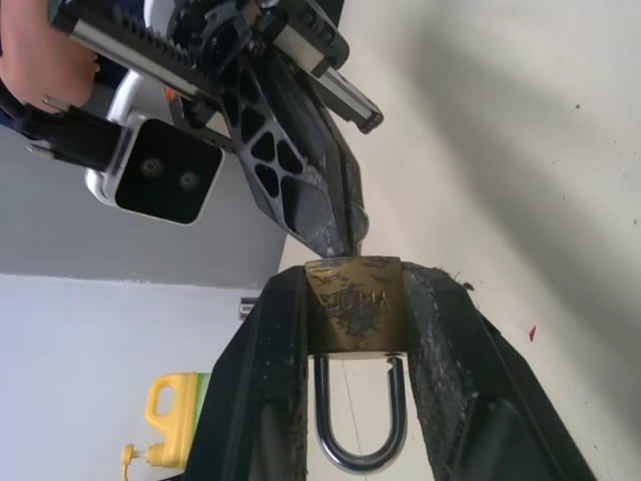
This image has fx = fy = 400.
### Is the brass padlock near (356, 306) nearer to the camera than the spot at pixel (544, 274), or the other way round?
The brass padlock near (356, 306).

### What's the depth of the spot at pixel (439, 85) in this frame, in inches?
10.0 inches.

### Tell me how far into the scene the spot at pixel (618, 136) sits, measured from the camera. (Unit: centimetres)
13.7 centimetres.

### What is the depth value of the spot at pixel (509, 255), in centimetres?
18.4 centimetres.

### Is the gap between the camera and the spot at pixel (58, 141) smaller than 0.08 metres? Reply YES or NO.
NO.

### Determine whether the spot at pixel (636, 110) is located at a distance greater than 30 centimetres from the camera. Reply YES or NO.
NO.

